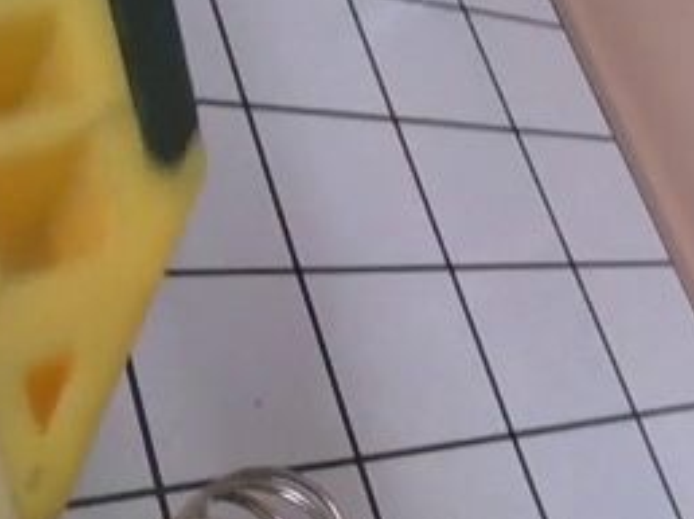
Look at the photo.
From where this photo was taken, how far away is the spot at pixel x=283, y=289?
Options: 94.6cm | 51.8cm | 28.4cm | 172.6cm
51.8cm

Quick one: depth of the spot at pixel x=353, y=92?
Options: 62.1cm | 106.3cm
62.1cm

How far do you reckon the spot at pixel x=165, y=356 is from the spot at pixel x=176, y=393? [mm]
18mm

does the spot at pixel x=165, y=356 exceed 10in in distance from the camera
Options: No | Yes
Yes

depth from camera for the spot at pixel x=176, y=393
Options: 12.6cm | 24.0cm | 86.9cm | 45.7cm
45.7cm

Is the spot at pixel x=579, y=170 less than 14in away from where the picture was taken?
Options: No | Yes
No

